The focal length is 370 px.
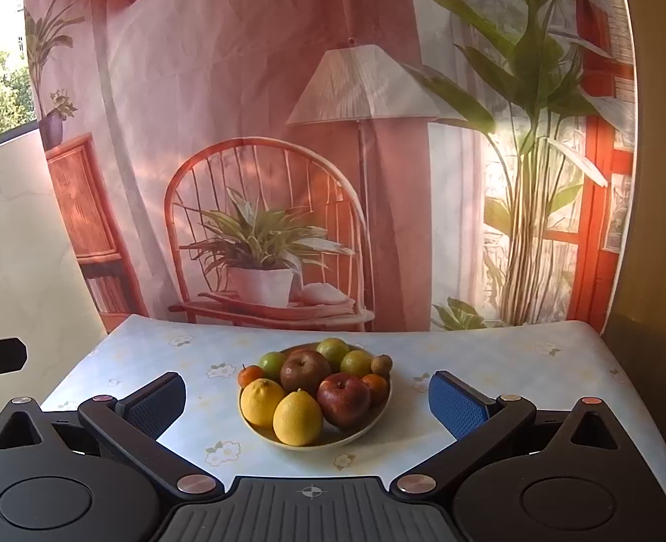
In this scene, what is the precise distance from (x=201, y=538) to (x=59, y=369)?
1.325 meters

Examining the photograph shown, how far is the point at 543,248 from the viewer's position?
0.591 m

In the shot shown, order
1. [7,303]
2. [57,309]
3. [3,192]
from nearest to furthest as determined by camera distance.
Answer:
[3,192], [7,303], [57,309]

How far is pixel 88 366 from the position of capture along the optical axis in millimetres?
570

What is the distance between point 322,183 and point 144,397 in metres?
0.550

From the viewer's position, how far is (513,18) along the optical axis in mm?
434

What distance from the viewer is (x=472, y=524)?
1.75 inches

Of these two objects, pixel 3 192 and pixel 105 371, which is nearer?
pixel 105 371

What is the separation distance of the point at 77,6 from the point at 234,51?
41.5cm

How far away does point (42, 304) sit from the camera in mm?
910

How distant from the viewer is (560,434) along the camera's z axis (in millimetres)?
65

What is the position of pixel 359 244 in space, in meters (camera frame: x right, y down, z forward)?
(0.046, -0.046, 0.655)

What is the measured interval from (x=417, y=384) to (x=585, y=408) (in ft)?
1.383

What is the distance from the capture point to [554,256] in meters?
0.590

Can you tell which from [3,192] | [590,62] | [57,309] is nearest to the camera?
[590,62]

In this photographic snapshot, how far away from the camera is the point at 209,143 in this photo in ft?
2.005

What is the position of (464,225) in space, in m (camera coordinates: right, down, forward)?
(0.226, -0.079, 0.613)

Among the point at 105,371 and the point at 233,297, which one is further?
the point at 233,297

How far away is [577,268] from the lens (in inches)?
23.16

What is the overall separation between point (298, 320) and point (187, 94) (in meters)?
0.482

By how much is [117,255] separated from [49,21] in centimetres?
60.6

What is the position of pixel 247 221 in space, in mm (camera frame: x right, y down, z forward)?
(-157, -92, 672)

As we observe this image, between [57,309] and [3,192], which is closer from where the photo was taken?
[3,192]
